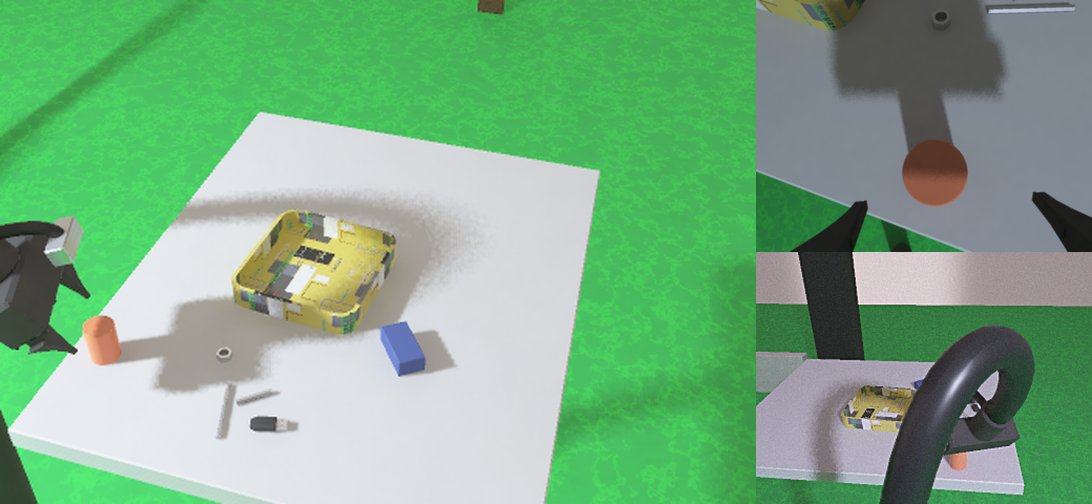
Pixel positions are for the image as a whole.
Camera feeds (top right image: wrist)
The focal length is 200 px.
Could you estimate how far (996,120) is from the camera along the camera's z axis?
0.536ft

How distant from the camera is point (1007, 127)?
0.528 ft

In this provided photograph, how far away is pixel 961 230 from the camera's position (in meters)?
0.144

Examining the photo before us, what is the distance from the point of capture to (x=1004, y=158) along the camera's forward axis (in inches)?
6.10

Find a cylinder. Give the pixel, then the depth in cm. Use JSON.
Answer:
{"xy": [934, 172], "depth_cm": 11.0}

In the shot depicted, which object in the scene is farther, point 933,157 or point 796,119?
point 796,119

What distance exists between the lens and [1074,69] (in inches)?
6.67

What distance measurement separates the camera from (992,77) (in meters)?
0.174

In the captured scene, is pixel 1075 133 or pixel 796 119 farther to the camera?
pixel 796 119

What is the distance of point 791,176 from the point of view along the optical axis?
164 millimetres

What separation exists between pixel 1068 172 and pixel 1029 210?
40 millimetres

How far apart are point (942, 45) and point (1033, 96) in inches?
3.55

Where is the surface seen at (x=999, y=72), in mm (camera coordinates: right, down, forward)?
(65, -46, 174)

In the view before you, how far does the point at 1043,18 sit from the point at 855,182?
0.217 m

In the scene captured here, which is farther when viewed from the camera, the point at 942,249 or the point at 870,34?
the point at 942,249

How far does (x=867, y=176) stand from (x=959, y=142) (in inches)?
3.02

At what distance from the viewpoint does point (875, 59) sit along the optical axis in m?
0.188

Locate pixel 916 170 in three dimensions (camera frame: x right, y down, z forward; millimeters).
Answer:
(-4, 24, 111)
